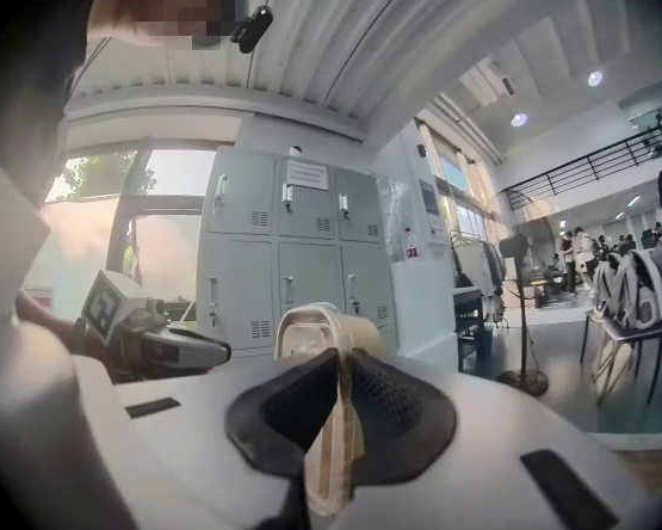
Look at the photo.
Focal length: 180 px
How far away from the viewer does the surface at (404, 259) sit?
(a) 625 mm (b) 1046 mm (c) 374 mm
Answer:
b
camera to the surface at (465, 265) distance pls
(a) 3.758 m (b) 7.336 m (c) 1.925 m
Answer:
c
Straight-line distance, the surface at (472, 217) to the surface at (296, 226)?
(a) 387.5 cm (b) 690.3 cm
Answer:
a
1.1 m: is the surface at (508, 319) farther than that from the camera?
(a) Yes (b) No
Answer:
a
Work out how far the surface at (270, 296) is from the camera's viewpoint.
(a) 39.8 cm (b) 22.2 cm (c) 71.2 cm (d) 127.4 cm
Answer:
c
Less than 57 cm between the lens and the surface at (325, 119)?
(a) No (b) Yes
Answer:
a
